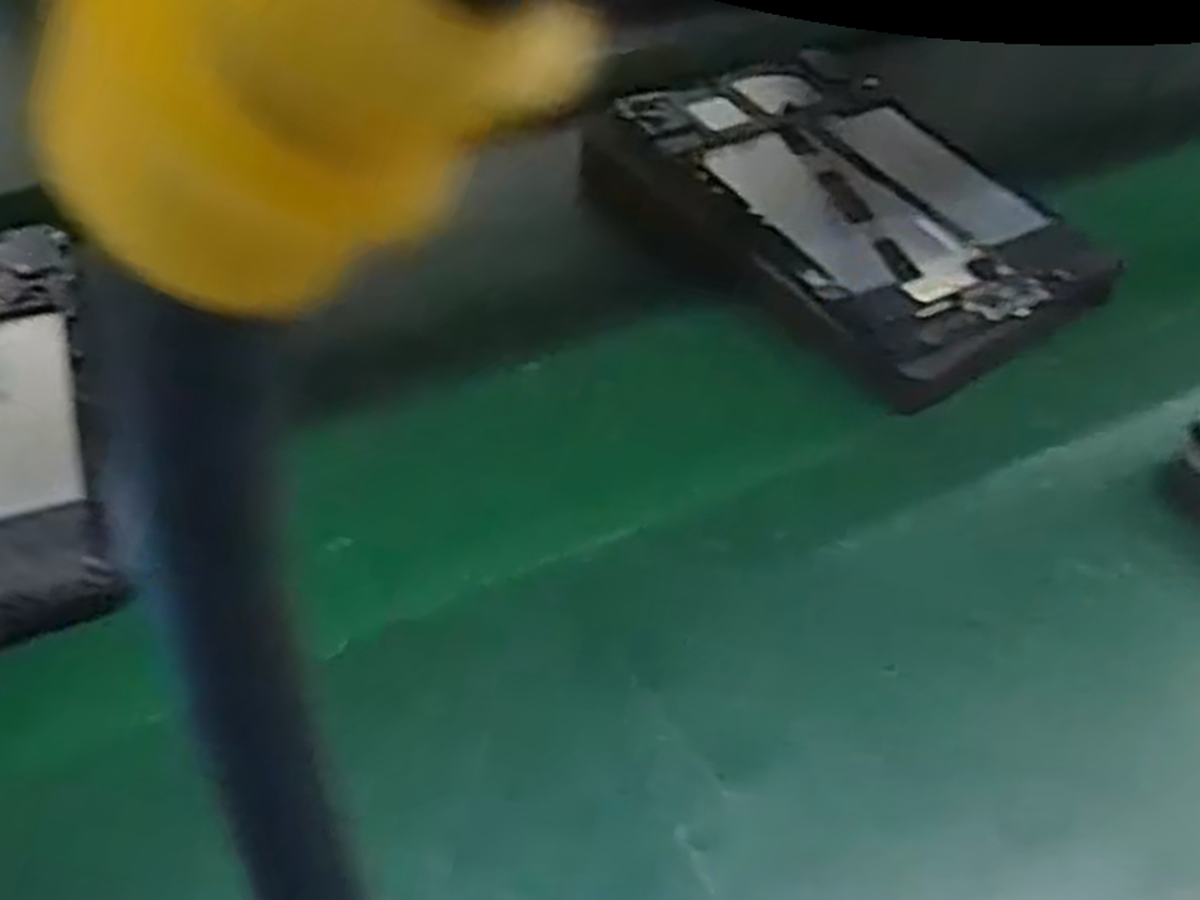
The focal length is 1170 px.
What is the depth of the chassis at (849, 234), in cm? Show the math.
Edge pixels: (642, 91), (1002, 363)
Physical size ≈ 23.0 cm
Size in the image = √((1002 − 642)² + (363 − 91)²) = 451 px
Depth = focal length × physical size ÷ size in the image = 1170 × 23.0 ÷ 451 = 59.7 cm
